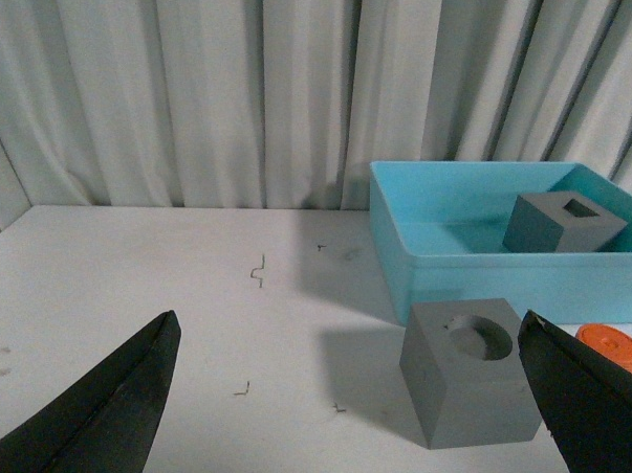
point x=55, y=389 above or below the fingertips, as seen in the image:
Below.
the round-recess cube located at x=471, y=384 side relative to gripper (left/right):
Right.
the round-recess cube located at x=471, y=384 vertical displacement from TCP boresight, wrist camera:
Down: 18 cm.
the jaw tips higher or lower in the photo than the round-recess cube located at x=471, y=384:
Higher.
